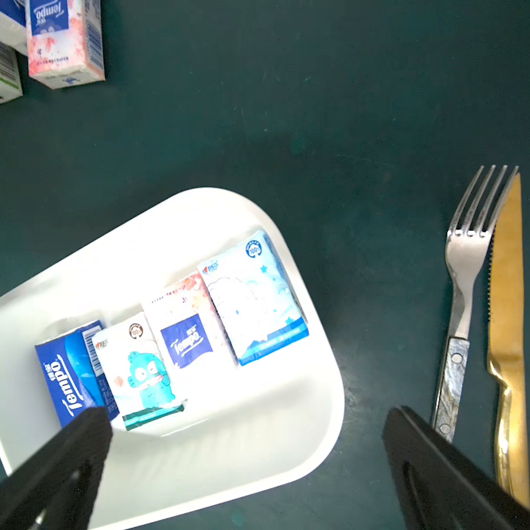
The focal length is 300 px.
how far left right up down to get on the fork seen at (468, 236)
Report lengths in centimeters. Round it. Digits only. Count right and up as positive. [15, 1]
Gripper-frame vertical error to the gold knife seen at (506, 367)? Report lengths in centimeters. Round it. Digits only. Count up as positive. -6
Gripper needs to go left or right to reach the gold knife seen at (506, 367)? right
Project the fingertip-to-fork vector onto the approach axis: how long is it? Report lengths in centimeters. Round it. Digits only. 12
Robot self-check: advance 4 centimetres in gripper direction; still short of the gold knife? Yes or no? Yes.
